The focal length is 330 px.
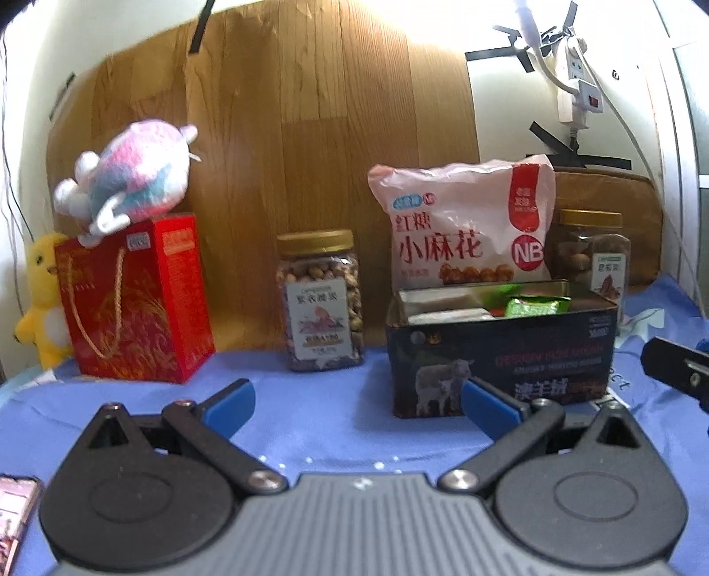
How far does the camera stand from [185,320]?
363 mm

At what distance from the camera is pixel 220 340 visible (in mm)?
452

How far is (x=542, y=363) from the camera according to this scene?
0.773 ft

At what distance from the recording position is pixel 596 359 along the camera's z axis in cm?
22.7

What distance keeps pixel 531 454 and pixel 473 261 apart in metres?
0.31

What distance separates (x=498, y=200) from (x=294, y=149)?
267mm

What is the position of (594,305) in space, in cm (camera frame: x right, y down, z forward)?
(21.7, 0.1, 25.6)

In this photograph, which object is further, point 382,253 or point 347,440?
point 382,253

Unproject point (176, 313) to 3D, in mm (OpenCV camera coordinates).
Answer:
(-219, 10, 343)

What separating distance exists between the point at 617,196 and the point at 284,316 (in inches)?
20.88

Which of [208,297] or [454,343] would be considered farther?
[208,297]

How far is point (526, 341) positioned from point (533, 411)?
0.16 meters

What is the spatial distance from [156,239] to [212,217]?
135 mm

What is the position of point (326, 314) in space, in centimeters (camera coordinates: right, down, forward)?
(-4.0, 1.1, 35.7)

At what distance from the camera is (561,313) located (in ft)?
0.73

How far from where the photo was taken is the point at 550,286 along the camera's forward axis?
334mm

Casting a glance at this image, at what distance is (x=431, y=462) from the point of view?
0.20 meters

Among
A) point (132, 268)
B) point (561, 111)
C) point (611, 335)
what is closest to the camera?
point (611, 335)

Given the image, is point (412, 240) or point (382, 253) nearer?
point (412, 240)

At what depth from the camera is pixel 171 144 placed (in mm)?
319

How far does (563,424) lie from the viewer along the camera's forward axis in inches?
3.19

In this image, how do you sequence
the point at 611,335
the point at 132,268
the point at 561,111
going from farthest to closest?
the point at 561,111 → the point at 132,268 → the point at 611,335

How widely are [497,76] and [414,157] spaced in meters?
0.19
